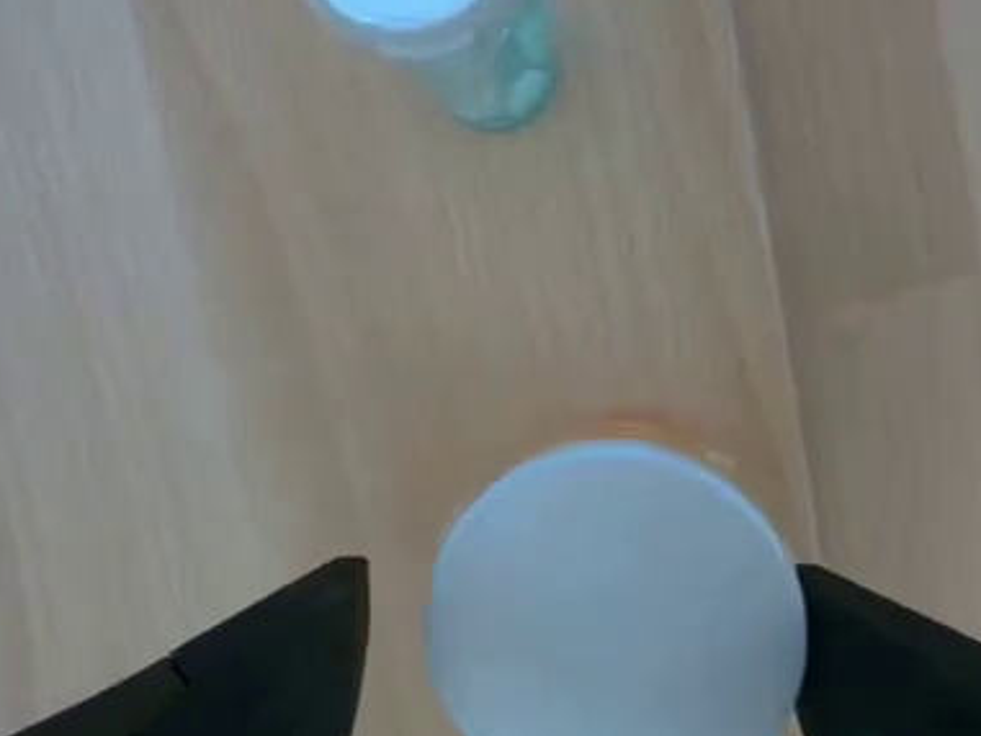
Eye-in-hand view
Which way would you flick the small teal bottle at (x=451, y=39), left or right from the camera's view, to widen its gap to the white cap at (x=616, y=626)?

left

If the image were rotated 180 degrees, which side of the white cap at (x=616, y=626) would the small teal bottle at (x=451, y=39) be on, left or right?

right

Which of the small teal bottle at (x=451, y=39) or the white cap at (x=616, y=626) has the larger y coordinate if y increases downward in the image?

the white cap

